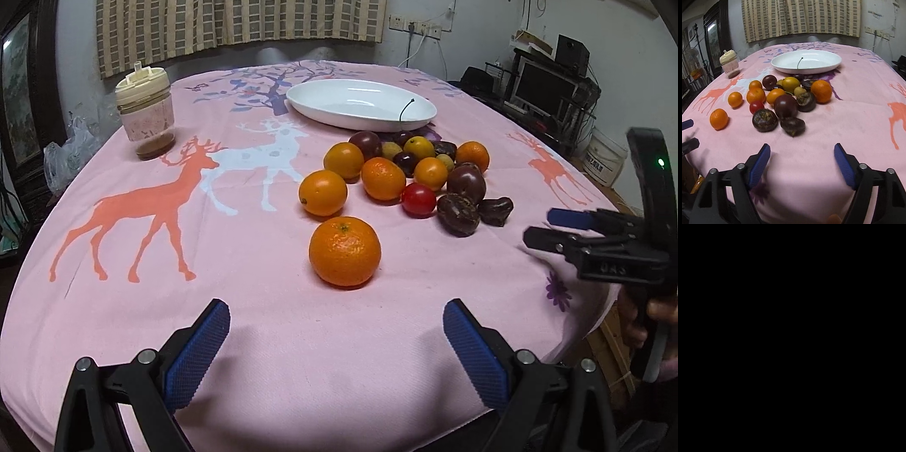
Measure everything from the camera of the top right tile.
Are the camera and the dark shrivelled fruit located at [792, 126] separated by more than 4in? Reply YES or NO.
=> YES
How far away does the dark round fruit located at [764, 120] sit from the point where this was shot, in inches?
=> Roughly 6.4in from the viewpoint.
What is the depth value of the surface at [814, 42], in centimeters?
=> Close to 68.4cm.
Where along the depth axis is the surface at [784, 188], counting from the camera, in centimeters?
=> Estimated at 9.2cm.
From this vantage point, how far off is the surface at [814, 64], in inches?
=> It's 14.1in away.
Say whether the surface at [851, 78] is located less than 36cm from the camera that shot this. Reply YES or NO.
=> YES
